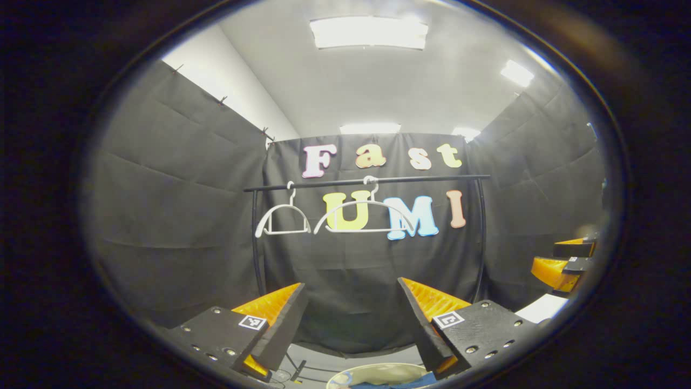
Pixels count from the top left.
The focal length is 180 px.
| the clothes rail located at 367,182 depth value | 0.558 m |
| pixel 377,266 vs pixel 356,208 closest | Pixel 377,266 |
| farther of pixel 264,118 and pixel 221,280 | Pixel 264,118 |
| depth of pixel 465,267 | 0.786 m |
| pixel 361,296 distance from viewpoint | 0.855 m |
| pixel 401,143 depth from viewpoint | 1.261 m |
